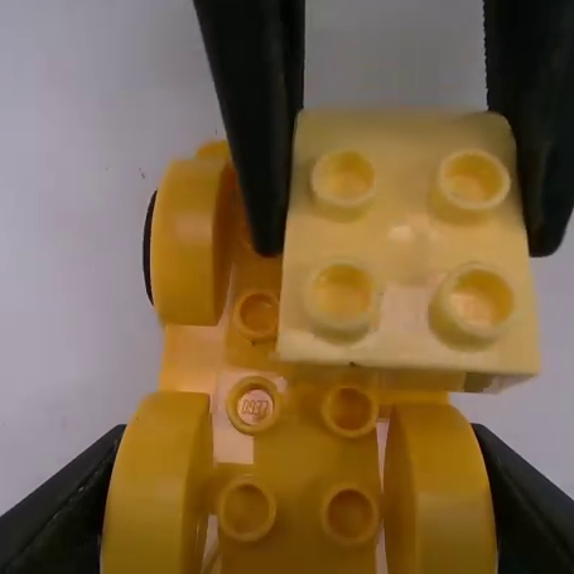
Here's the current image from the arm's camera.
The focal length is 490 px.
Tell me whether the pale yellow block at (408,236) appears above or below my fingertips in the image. above
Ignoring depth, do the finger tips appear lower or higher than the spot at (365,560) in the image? higher
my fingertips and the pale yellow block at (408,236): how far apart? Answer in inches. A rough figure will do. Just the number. 2
